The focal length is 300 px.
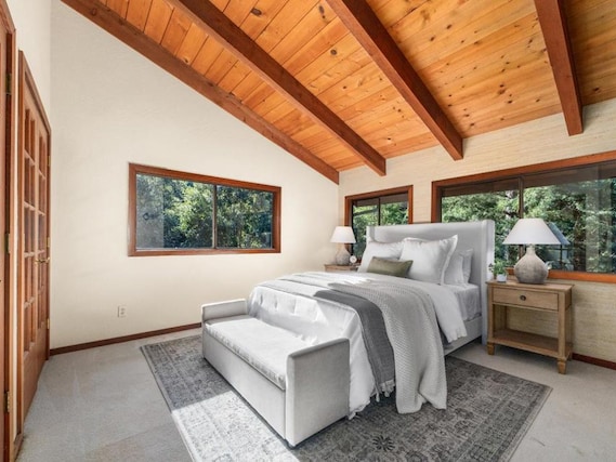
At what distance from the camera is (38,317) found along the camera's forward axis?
2436mm

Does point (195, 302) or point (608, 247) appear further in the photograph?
point (195, 302)

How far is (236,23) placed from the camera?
289 cm

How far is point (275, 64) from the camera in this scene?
126 inches

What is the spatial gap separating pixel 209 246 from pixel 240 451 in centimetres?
276

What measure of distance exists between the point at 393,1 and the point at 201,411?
3.21 m

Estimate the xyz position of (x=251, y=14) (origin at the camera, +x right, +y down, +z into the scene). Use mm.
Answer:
(-504, -1953, 2763)

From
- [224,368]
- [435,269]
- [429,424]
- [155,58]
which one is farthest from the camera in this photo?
[155,58]

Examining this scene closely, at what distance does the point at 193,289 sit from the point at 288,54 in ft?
9.40

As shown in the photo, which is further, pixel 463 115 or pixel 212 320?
pixel 463 115

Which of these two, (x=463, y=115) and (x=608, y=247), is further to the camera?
(x=463, y=115)

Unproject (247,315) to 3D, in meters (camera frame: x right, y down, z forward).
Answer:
(-0.57, 0.80, 2.90)

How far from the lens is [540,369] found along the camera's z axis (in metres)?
2.51

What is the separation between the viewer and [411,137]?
3810 mm

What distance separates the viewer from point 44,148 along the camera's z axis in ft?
8.84

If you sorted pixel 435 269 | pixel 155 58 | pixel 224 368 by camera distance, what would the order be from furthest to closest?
pixel 155 58, pixel 435 269, pixel 224 368

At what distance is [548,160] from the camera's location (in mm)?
2915

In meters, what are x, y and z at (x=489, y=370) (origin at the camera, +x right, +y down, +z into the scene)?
(1.52, 1.17, 2.49)

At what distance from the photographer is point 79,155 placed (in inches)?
123

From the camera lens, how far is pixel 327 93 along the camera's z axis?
3.45 m

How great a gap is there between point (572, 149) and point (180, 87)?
4.28 m

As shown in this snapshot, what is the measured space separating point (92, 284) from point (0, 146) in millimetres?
2153

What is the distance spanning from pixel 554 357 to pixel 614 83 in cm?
236
